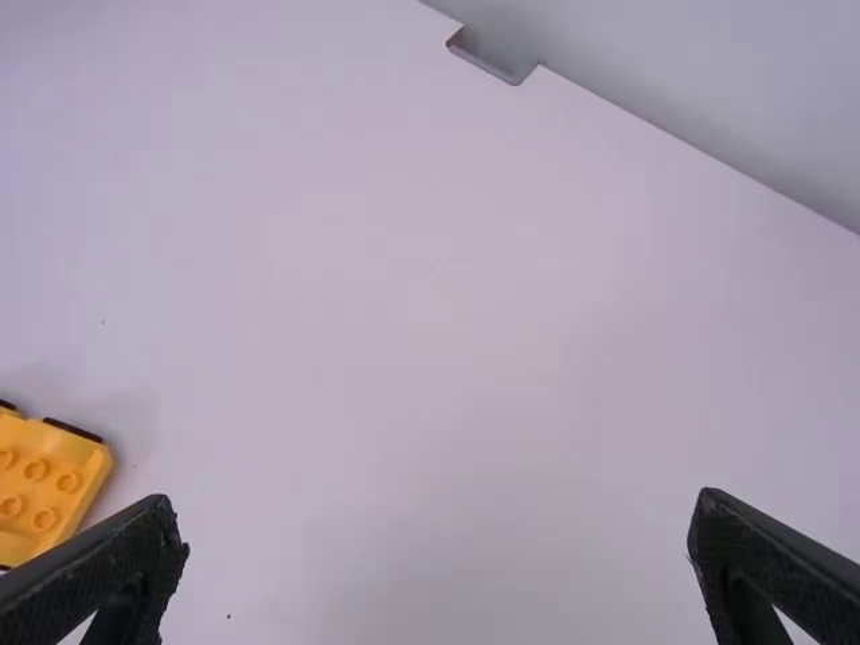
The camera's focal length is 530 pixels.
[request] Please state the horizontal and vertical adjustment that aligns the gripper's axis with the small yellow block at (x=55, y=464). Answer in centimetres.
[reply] The gripper should go 16.8 cm left and 8.2 cm down.
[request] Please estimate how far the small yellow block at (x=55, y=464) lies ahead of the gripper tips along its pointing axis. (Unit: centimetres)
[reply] Close to 11.1 cm.
